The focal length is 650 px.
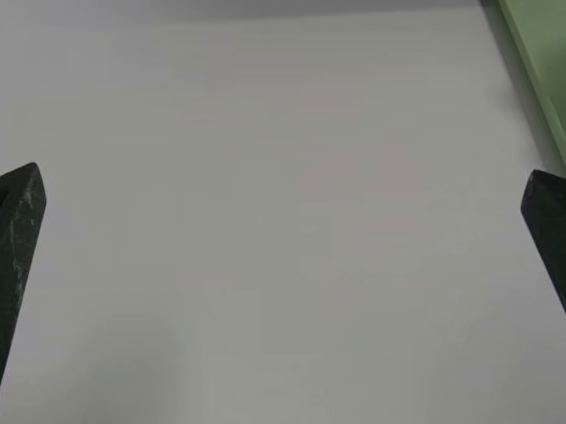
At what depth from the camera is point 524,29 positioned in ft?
1.41

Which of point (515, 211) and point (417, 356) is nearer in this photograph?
point (417, 356)

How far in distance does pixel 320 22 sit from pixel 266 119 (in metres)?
0.09

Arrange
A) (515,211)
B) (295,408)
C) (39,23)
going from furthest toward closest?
(39,23) > (515,211) > (295,408)

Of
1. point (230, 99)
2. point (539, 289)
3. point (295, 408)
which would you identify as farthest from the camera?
point (230, 99)

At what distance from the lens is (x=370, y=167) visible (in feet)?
1.21

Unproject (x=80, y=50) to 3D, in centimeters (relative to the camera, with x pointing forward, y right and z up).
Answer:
(40.7, -13.0, 10.4)

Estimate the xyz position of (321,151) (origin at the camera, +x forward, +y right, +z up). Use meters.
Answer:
(0.373, 0.021, 0.035)

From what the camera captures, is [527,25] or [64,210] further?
[527,25]

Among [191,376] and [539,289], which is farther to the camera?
[539,289]

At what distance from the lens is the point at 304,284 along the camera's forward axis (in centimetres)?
32.7

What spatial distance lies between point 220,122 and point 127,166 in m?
0.06

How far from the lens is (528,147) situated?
1.252ft

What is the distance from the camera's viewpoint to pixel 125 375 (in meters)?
0.30

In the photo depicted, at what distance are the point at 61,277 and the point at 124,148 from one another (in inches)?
3.39

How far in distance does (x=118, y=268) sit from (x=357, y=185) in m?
0.14

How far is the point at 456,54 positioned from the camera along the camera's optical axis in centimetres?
41.9

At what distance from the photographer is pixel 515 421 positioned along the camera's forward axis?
297 mm

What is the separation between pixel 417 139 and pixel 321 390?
15.9 cm

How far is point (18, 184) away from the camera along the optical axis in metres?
0.11

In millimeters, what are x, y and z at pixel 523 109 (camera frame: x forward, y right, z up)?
(397, 142, 61)

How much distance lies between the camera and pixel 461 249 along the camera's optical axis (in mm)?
342

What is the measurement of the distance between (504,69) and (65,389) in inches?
12.45
